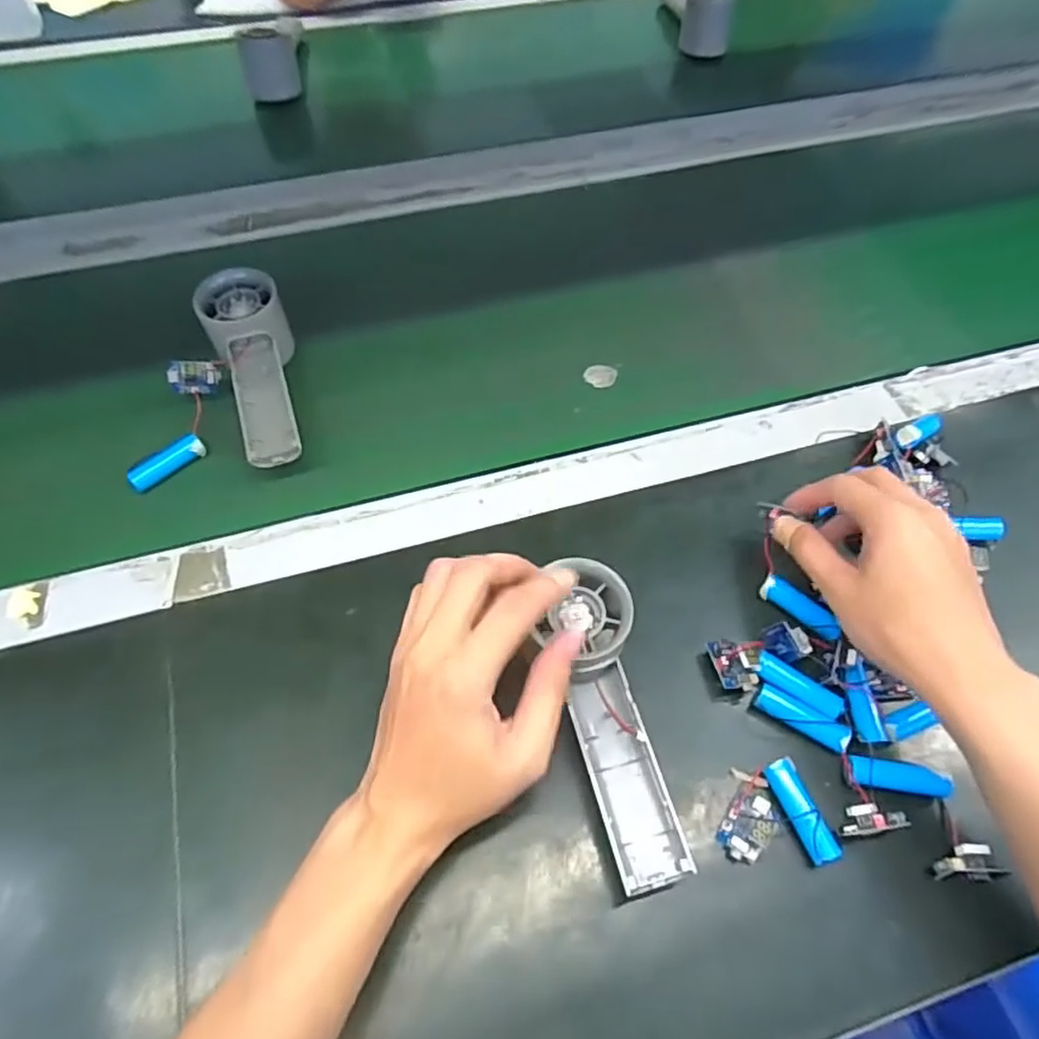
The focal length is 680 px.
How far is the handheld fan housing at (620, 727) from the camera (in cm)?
34.6
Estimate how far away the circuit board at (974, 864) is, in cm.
33.7
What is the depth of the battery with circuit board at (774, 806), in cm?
34.4
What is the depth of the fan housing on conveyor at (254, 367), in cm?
48.2
